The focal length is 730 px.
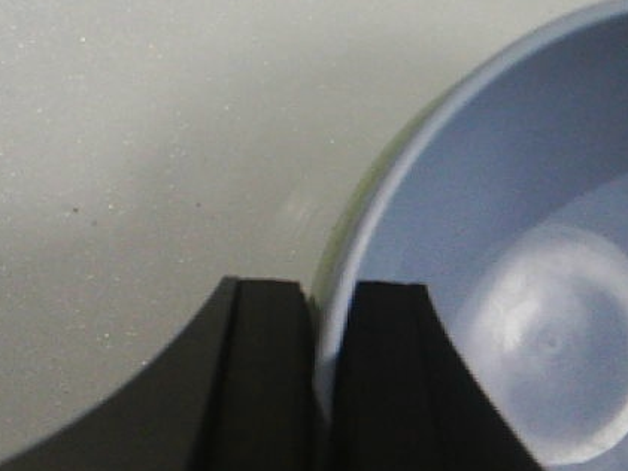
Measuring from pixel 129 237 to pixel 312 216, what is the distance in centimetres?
4.6

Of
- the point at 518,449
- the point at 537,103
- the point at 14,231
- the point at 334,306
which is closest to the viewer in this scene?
the point at 518,449

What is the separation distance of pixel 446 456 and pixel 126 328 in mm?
118

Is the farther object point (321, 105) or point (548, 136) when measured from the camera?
point (321, 105)

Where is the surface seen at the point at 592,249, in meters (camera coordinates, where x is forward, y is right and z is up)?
(0.167, 0.063, -0.003)

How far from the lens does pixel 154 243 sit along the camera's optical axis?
0.182 m

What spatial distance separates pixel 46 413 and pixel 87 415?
0.355ft

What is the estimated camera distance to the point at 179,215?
18.3cm

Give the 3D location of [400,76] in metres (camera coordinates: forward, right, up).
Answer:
(0.190, 0.023, 0.042)

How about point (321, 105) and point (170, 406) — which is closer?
point (170, 406)

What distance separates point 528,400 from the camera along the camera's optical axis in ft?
0.550

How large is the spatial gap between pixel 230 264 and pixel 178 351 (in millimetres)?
92

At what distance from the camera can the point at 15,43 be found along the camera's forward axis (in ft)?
0.581

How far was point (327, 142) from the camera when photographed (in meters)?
0.188

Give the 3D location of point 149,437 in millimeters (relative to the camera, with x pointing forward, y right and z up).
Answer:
(76, -16, -20)

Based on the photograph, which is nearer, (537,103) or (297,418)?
(297,418)

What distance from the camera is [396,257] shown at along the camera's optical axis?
14.6 cm

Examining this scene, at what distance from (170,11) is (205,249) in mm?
61

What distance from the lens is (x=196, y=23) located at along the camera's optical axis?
0.183 m

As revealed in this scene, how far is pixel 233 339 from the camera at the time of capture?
0.100 metres

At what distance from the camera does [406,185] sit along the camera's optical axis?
135 millimetres

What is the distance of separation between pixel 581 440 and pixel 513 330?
29mm

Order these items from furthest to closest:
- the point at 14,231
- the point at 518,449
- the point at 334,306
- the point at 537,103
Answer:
the point at 14,231 > the point at 537,103 > the point at 334,306 > the point at 518,449
